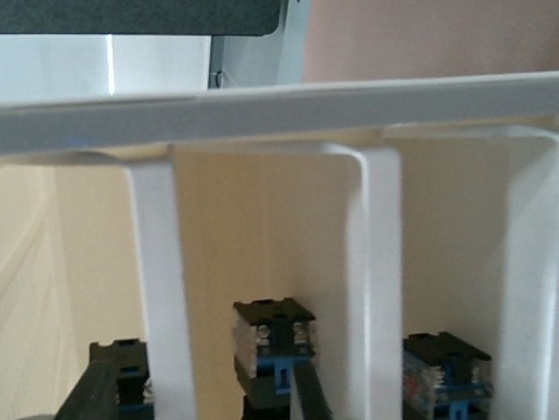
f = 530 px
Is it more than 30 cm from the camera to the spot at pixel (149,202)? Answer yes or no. no
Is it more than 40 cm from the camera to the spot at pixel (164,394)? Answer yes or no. no
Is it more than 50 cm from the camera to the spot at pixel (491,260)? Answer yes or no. no
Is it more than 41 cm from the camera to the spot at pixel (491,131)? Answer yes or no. no
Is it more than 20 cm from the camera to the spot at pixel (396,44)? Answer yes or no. yes
